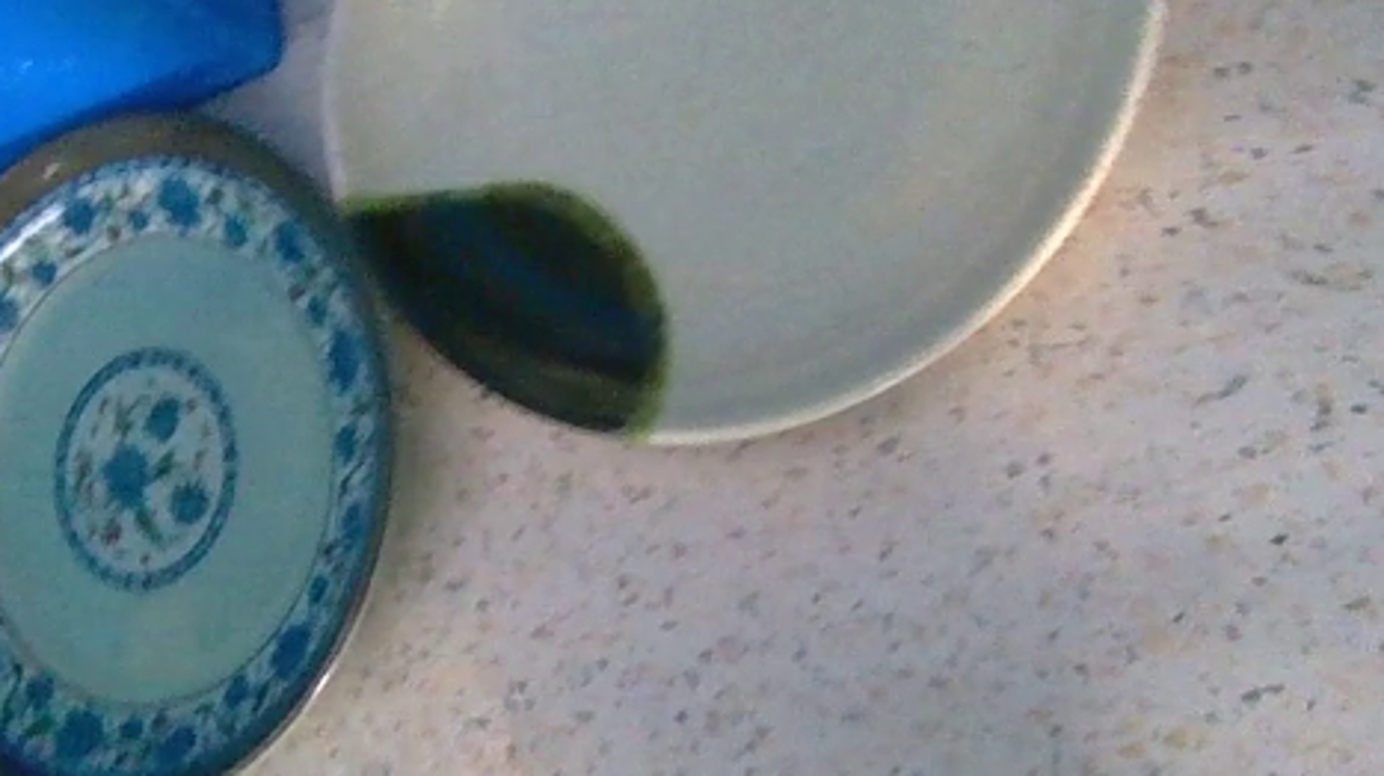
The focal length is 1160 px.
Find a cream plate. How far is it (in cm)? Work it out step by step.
Location: (745, 34)
Endpoints: (327, 78), (1145, 78)
Span in the image = 1145 - 327 = 818 px
Physical span ≈ 14.8 cm
Distance from the camera = focal length · physical span / span in the image = 1160 · 14.8 / 818 = 21.0 cm
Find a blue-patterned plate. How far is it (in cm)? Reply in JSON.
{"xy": [125, 472], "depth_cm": 26.2}
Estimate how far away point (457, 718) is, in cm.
22.6
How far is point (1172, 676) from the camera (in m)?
0.177
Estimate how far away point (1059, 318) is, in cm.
18.9
